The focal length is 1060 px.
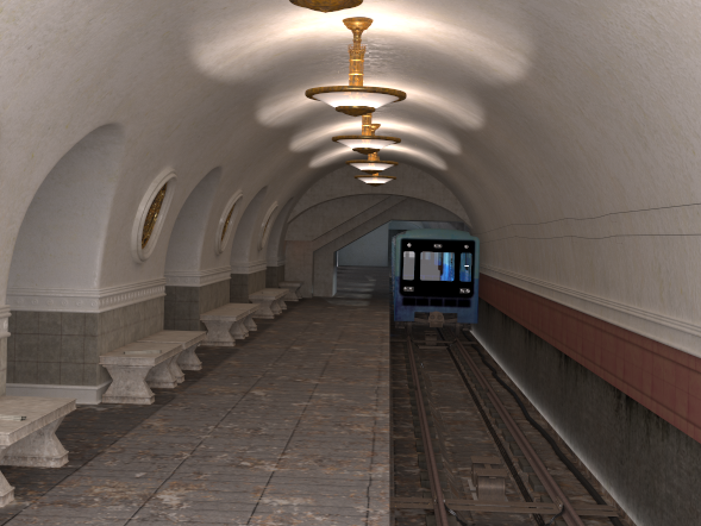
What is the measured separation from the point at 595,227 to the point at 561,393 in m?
4.30

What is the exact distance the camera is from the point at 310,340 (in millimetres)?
18639

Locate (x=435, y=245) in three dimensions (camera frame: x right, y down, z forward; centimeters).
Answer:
(217, -45, 2719)

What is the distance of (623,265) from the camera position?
11123 millimetres

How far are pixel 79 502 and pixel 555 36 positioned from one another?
5.07m

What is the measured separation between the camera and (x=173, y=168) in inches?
511

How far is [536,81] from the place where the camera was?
1037 cm

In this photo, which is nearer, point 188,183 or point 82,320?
point 82,320

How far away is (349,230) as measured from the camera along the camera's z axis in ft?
103

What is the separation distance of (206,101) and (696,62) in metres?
6.58

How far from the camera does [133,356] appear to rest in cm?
1137

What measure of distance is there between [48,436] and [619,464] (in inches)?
253

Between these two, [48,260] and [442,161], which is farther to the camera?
[442,161]

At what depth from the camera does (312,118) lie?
1753 centimetres

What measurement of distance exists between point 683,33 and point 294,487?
4.15m

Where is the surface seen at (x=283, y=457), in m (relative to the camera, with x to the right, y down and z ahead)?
(-0.56, 1.62, 8.85)

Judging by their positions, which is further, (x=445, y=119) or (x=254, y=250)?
(x=254, y=250)

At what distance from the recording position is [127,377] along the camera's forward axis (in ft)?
37.4

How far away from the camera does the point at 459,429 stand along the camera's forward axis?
1682cm

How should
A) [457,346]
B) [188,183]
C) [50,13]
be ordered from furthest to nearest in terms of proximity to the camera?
[457,346] → [188,183] → [50,13]

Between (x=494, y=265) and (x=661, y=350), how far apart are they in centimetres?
1530

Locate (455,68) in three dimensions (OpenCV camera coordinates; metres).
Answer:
(1.20, -2.24, 12.10)

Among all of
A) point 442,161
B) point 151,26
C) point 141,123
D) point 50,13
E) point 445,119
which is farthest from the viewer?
point 442,161
